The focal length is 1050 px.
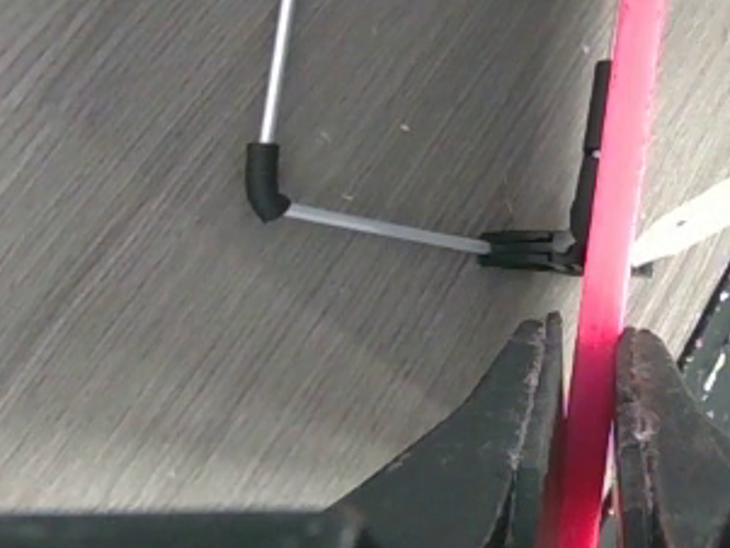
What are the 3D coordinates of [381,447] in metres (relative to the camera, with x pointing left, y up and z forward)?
(-0.008, -0.062, 0.390)

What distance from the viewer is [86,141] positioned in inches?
13.35

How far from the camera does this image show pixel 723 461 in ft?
0.287

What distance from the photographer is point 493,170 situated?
40.8cm

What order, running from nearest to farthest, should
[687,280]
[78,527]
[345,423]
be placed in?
1. [78,527]
2. [345,423]
3. [687,280]

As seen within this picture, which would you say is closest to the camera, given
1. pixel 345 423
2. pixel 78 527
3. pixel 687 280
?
pixel 78 527

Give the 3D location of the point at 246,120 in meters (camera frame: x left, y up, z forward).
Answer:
(0.037, 0.051, 0.362)

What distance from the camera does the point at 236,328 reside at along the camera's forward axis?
0.363 meters

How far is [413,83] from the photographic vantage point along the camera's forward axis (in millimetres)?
391

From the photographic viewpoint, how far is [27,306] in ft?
1.095

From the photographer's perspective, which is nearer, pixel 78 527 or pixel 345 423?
pixel 78 527

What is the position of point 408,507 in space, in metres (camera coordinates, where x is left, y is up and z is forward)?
(-0.004, -0.018, 0.083)

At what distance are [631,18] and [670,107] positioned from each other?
333 millimetres

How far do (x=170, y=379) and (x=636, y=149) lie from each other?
240 millimetres

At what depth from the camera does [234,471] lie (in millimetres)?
365

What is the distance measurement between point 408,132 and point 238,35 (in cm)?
7.0

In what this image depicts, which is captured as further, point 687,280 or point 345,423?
point 687,280

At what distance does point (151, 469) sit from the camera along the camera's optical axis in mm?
353

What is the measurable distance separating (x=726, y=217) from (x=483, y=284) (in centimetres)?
20.2

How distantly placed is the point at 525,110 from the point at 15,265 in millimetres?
193

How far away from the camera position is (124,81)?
0.344 meters

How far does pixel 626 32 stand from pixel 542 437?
0.217 ft
